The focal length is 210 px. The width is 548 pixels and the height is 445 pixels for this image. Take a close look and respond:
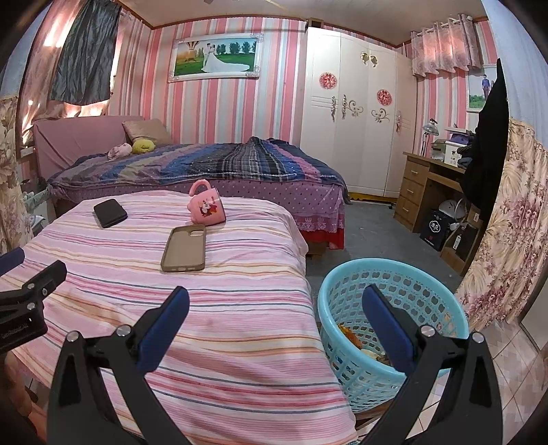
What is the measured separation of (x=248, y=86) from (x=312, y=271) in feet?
8.426

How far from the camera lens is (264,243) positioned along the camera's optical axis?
1.254 ft

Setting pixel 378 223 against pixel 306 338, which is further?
pixel 378 223

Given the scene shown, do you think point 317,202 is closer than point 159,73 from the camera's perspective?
Yes

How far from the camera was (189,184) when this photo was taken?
38.05 inches

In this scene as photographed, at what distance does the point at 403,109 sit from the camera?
2056 millimetres

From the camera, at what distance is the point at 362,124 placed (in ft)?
7.029

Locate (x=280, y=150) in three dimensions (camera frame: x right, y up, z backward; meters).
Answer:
(0.051, 0.641, -1.757)

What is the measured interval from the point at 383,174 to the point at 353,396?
2.689m

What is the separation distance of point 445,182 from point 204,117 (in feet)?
9.584

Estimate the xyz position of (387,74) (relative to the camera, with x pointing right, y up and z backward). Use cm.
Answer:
(142.4, 189.7, -186.5)

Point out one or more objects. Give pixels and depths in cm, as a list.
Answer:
- striped table [212, 308]: 23.9 cm
- white wardrobe [356, 113]: 208.6 cm
- light blue plastic basket [425, 291]: 30.1 cm
- wooden desk [428, 192]: 155.1 cm

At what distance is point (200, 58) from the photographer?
2.140 meters

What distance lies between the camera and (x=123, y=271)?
274 millimetres

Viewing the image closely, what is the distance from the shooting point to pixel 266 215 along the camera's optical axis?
0.503 meters

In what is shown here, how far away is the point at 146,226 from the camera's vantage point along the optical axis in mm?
420

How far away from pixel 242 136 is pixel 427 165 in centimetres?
230.1
